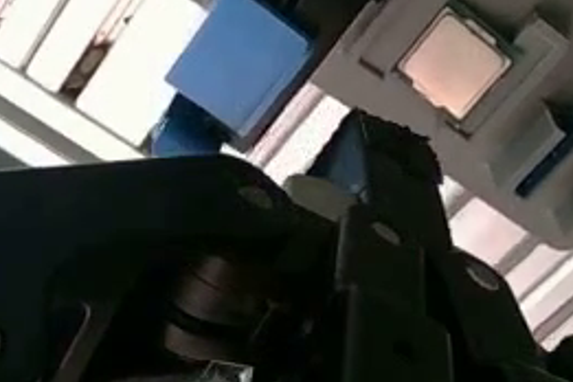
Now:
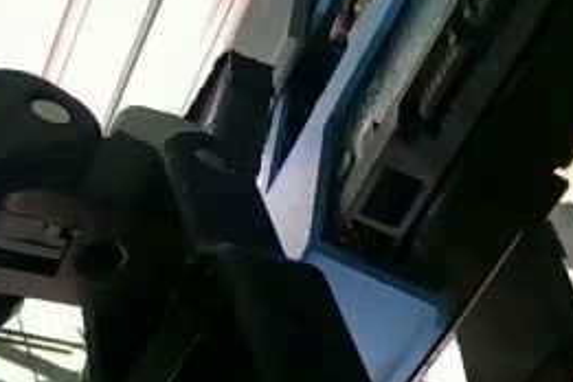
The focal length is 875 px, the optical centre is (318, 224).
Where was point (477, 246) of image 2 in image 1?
[338, 5]
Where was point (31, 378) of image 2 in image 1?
out of view
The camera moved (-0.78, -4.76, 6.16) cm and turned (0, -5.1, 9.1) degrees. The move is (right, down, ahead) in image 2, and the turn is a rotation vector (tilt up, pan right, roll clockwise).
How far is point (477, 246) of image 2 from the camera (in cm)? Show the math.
Same point in image 1: (338, 5)
Lens distortion: small
Without the rotation = (338, 5) rotated by (0, 5.1, -9.1) degrees = (381, -3)
Disparity in y = -3 - 246 = -249 px
Pixels from centre = -3 - 224 = -227 px
Depth = (focal length * move down - pixels from centre * move ahead) / disparity = (875 * (-4.76) - (-227) * 6.16) / (-249) = (-4165 - (-1398.32)) / (-249) = -2766.68 / (-249) = 11.1 cm
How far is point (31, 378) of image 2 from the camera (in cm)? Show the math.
Same point in image 1: out of view, so can't triangulate
Depth by eye ~ 141.1 cm
